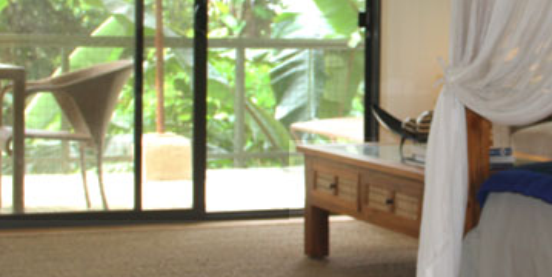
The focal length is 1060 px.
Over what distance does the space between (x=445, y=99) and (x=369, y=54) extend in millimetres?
2928

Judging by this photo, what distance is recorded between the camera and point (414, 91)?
222 inches

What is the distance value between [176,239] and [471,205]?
86.1 inches

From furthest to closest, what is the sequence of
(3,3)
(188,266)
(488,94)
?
(3,3), (188,266), (488,94)

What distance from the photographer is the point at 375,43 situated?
558 cm

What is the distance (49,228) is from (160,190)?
0.58 metres

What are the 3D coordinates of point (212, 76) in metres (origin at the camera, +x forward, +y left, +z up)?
(5.33, 0.32, 0.31)

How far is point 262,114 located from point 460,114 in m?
2.81

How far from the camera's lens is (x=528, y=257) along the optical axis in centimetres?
267

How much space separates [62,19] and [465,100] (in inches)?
111

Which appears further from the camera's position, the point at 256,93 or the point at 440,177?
the point at 256,93

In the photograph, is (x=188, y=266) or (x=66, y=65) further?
(x=66, y=65)

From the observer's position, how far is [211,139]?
5341mm

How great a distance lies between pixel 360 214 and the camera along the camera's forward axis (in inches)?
155

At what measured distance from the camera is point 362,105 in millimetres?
5644

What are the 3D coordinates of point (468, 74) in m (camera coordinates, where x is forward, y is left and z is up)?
(2.62, -0.48, 0.16)

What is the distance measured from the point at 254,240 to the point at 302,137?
0.99m

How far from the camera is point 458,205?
271 cm

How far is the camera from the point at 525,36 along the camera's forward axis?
8.30 ft

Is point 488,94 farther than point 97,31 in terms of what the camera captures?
No

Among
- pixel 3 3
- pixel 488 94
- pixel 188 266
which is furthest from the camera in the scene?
pixel 3 3

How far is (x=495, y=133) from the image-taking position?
5.27 meters

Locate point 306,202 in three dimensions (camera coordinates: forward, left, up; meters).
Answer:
(4.38, -0.13, -0.26)
